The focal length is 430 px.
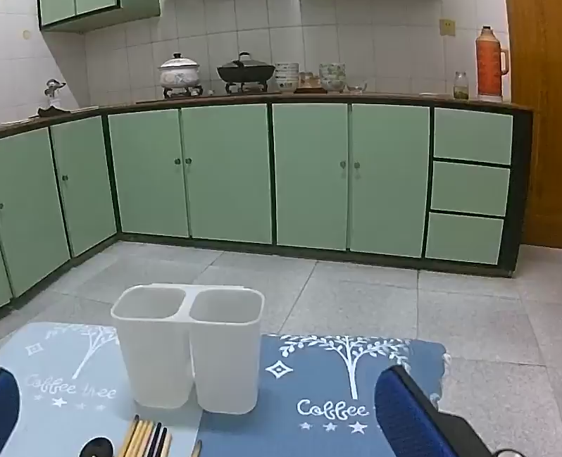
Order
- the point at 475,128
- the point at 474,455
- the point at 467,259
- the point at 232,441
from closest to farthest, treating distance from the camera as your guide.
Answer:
the point at 474,455 → the point at 232,441 → the point at 475,128 → the point at 467,259

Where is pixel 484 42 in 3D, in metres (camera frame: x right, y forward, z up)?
(0.961, 1.682, 0.835)

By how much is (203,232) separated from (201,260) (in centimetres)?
19.1

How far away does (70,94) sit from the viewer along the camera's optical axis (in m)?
2.564

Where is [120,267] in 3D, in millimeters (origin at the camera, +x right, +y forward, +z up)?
(-796, 2038, -194)

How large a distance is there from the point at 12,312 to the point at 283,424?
1.632 metres

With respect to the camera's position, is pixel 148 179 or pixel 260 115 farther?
pixel 148 179

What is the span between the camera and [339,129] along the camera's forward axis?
1870 millimetres

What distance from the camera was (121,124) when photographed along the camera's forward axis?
2.165m

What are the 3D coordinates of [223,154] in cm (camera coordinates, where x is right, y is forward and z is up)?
(-27.2, 206.6, 36.0)

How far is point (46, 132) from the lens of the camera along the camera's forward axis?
175.4cm

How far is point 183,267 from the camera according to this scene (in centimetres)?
203.3

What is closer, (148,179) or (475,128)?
(475,128)

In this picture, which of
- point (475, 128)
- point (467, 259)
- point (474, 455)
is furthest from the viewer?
point (467, 259)

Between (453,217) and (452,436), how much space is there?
1917 mm

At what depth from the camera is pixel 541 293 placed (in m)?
1.721

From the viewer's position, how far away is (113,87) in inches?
105.45

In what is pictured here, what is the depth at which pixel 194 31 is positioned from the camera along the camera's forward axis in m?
2.417

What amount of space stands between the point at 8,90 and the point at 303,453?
8.257ft

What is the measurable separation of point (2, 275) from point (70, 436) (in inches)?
58.15

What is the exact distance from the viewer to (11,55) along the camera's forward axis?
202.7 cm

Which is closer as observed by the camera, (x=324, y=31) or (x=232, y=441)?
(x=232, y=441)

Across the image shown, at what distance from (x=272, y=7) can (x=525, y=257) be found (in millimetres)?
1958
